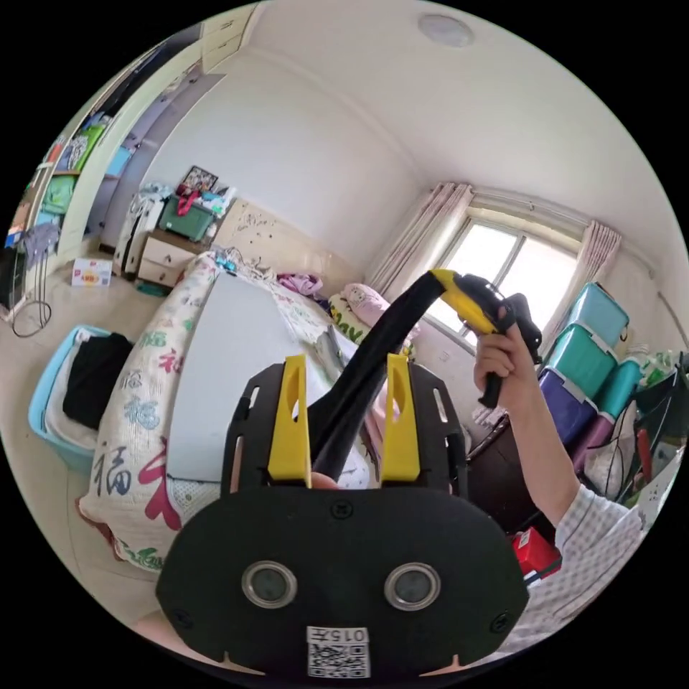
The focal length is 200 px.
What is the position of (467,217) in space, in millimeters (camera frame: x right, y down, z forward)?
(1550, -1714, 1985)

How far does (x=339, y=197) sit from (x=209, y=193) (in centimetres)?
143.2

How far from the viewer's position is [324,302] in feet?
7.256

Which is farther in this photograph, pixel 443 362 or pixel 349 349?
pixel 443 362

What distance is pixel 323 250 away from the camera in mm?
2274

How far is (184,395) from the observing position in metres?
0.348

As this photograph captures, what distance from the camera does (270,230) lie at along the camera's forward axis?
183.5 centimetres

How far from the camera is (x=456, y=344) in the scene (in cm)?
175.2

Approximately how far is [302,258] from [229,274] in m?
1.092

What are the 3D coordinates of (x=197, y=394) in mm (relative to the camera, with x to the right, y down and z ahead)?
(-338, 98, 376)

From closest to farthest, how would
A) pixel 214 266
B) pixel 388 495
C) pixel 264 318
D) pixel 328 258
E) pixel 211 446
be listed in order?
1. pixel 388 495
2. pixel 211 446
3. pixel 264 318
4. pixel 214 266
5. pixel 328 258

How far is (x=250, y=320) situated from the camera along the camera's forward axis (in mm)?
871

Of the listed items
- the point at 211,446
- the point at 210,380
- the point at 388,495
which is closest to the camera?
the point at 388,495

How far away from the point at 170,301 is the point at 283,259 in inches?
64.45

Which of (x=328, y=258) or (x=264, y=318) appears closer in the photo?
(x=264, y=318)

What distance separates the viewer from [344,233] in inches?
90.33

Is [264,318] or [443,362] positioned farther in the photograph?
[443,362]

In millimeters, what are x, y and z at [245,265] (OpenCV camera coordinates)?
(-905, -752, 1560)

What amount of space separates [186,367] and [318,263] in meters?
2.206

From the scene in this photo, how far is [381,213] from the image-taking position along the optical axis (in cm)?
233.4

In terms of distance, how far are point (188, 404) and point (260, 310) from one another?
2.622 feet

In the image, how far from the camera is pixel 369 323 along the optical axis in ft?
5.472

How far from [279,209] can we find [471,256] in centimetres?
222.2
